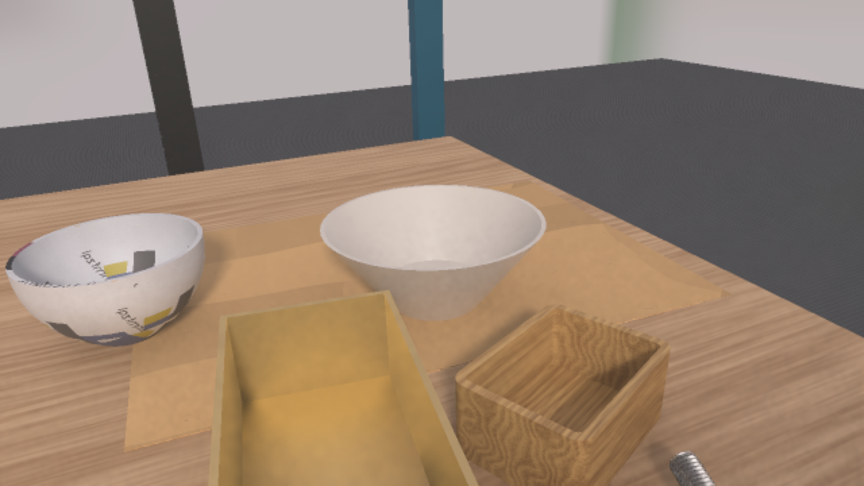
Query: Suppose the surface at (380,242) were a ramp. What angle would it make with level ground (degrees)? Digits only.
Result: 53
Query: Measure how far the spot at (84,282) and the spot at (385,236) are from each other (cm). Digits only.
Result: 16.1
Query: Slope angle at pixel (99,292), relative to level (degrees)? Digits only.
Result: 88
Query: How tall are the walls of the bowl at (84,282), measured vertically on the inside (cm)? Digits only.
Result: 4.4
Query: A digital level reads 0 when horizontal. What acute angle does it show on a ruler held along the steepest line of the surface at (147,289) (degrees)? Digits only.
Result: 83
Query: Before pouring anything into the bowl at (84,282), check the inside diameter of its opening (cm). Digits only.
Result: 8.1
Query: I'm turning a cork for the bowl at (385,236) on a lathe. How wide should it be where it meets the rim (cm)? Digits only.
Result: 11.1
